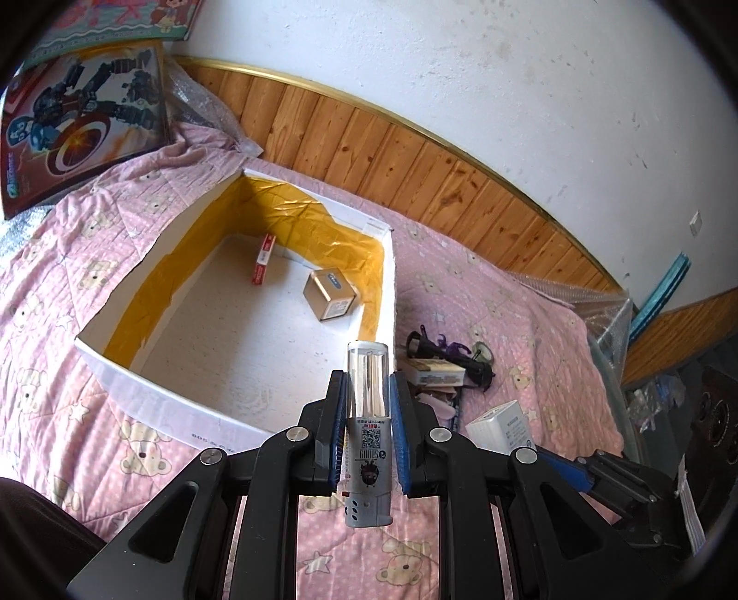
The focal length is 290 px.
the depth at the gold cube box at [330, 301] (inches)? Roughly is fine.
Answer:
14
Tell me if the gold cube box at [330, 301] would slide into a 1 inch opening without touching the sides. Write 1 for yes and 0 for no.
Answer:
0
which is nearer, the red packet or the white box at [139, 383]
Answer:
white box
